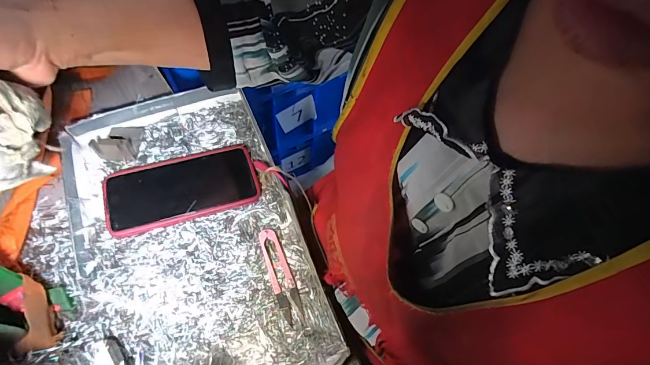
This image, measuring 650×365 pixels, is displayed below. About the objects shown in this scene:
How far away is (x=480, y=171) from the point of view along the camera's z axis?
18.7 centimetres

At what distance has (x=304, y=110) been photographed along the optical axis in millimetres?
879

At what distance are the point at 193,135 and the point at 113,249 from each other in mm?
161

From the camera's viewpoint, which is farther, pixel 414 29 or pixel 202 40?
pixel 202 40

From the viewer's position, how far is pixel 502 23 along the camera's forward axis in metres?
0.172

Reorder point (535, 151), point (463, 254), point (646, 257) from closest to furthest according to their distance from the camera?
point (646, 257) < point (535, 151) < point (463, 254)

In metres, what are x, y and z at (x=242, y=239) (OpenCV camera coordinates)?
(-0.092, 0.064, 0.391)

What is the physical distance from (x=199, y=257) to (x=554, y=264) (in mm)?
320

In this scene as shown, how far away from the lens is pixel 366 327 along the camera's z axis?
0.335 metres

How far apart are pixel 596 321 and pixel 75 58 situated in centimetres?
34.6

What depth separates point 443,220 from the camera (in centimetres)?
23.2

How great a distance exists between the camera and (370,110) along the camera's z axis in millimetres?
269

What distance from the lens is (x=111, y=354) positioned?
27.6 centimetres

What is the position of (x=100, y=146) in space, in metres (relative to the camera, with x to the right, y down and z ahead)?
(-0.254, -0.040, 0.401)

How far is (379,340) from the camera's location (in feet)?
1.076

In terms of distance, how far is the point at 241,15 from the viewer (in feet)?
1.003

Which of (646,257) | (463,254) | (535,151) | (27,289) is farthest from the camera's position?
(27,289)

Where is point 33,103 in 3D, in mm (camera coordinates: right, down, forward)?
(-184, -50, 223)

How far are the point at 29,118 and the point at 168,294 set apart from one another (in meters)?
0.200

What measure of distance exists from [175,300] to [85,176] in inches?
7.82

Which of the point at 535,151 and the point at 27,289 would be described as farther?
the point at 27,289

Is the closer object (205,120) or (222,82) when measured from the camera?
(222,82)

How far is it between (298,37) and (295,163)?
2.558 feet
